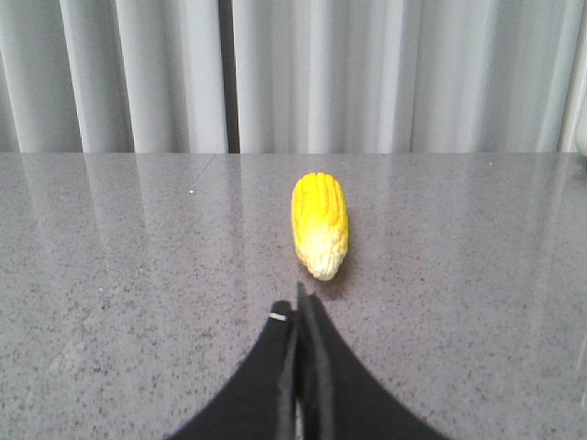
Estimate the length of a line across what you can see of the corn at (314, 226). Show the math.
Real size ~ 4.5 cm
Edge pixels: (292, 226), (347, 226)
Size in the image = 347 - 292 = 55 px
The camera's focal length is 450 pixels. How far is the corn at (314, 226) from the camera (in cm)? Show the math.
Depth = focal length * real size / size in the image = 450 * 4.5 / 55 = 36.8 cm
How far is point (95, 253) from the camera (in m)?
0.395
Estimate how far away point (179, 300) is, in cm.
32.2
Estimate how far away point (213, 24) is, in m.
0.681
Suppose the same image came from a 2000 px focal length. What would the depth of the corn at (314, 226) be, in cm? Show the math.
Depth = focal length * real size / size in the image = 2000 * 4.5 / 55 = 163.6 cm
